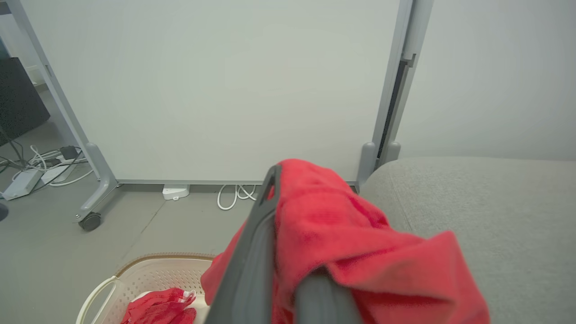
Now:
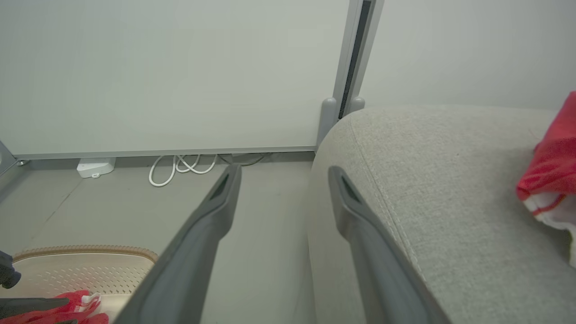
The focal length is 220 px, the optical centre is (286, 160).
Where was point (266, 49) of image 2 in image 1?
[318, 107]
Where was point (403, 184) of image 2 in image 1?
[426, 222]
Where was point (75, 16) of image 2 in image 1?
[183, 86]
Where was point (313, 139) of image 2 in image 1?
[354, 175]
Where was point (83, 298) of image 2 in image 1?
[185, 292]
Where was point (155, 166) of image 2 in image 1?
[220, 193]
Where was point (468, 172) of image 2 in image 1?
[473, 216]
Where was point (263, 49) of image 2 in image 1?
[316, 106]
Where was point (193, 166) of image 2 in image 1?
[251, 194]
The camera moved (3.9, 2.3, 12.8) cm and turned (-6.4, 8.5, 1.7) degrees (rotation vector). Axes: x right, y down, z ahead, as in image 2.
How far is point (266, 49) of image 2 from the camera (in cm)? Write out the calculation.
Match in image 1: (318, 107)
Lens distortion: small
Without the rotation = (318, 107) rotated by (6.4, -8.5, -1.7) degrees = (284, 80)
Disparity in y = 80 − 49 = 31 px
Pixels from centre = 80 − 160 = -80 px
Depth = (focal length × move down − pixels from centre × move ahead) ÷ disparity = (220 × 2.3 − (-80) × 12.8) ÷ 31 = (506 − (-1024)) ÷ 31 = 1530 ÷ 31 = 49.4 cm
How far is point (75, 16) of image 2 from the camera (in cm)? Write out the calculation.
Match in image 1: (183, 86)
Lens distortion: too large to triangulate
Depth ≈ 41.2 cm
